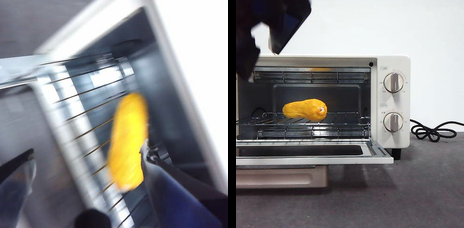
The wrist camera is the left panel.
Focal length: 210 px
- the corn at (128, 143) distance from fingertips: 5 inches
